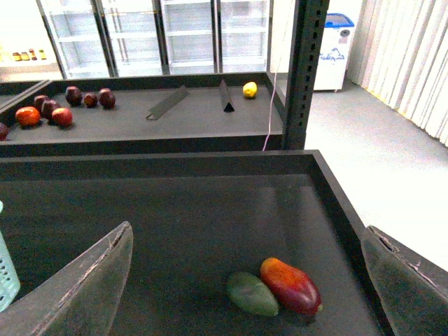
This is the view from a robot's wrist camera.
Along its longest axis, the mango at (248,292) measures 98 millimetres.
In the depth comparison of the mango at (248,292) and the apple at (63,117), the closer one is the mango.
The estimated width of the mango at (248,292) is 57 millimetres.
